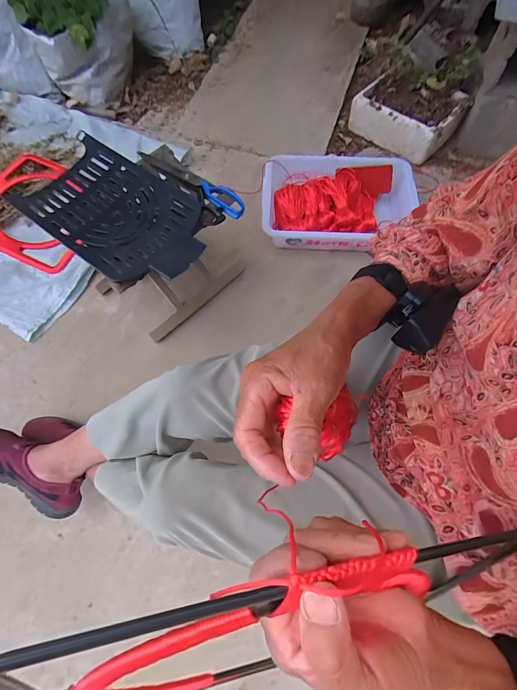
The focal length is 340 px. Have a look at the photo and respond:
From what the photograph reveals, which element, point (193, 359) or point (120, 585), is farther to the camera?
point (193, 359)

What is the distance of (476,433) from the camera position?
290 mm

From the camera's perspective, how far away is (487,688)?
191 millimetres

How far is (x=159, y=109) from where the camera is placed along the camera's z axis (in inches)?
50.52

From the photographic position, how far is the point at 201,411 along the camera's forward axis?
435mm

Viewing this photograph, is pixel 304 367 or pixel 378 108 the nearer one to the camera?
pixel 304 367

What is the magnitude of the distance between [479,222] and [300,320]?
0.584 metres

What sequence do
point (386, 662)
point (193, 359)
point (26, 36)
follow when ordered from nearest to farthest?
point (386, 662) → point (193, 359) → point (26, 36)

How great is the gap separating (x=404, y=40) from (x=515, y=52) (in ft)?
1.265

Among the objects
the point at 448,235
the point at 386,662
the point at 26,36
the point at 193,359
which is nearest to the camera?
the point at 386,662

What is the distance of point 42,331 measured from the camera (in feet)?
2.928

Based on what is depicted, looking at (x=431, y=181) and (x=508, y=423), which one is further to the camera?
(x=431, y=181)

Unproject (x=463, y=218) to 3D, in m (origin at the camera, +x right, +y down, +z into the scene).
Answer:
(0.189, -0.116, 0.316)

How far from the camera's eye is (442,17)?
132.7 cm

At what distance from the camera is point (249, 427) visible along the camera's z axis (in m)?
0.230

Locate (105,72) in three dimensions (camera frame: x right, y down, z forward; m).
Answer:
(-0.554, -0.983, 1.239)

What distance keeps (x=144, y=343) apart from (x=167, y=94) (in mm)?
1003

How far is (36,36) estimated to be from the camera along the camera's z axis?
47.11 inches

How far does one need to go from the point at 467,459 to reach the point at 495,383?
7.4 cm

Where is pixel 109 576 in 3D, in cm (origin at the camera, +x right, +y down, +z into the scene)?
(-29.5, 45.9, 68.1)

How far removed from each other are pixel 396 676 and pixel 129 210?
786 mm

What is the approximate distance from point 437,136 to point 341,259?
0.522m

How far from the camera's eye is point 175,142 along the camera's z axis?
1.218 meters
